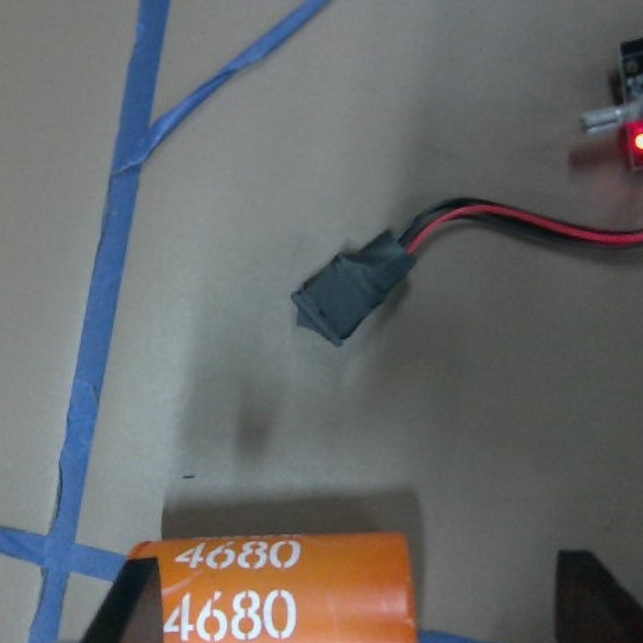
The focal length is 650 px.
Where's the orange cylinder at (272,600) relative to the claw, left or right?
That's left.
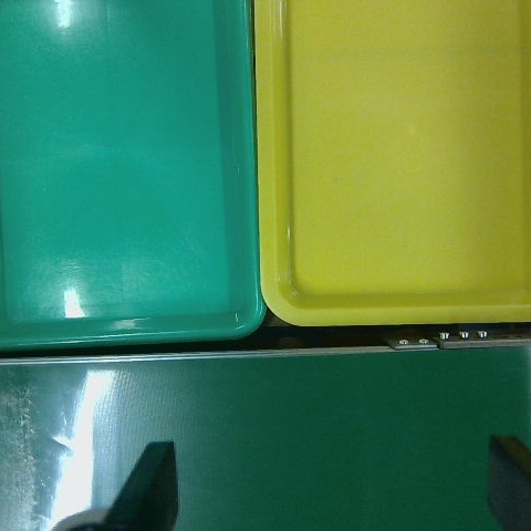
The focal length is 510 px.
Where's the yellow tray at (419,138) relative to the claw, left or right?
That's right.
